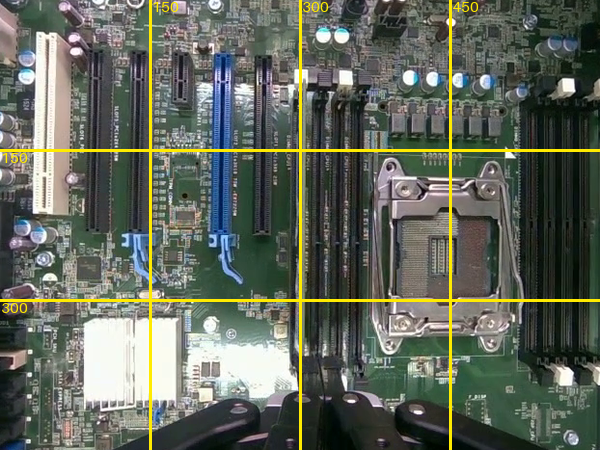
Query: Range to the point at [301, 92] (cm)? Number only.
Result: 18.1
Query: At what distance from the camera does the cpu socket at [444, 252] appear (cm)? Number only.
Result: 20.2
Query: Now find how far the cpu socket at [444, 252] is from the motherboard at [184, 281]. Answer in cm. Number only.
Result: 13.7
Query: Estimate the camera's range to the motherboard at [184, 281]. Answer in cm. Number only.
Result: 19.5
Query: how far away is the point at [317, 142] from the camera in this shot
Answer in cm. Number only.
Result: 20.0
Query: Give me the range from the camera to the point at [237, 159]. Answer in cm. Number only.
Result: 19.8
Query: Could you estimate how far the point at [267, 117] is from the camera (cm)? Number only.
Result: 19.7
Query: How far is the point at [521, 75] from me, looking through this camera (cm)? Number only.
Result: 20.9
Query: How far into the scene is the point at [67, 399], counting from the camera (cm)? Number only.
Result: 19.0
